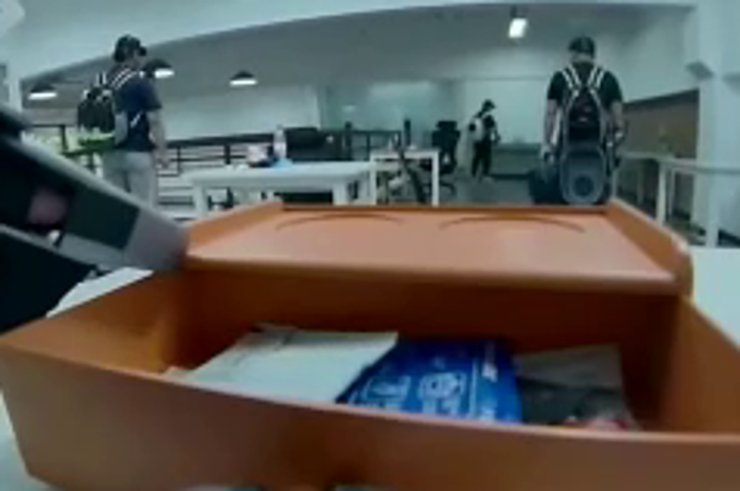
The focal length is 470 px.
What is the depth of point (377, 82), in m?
5.842
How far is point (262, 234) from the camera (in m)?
0.239
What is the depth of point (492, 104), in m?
5.520
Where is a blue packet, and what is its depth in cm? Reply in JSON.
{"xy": [467, 380], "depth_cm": 15.8}
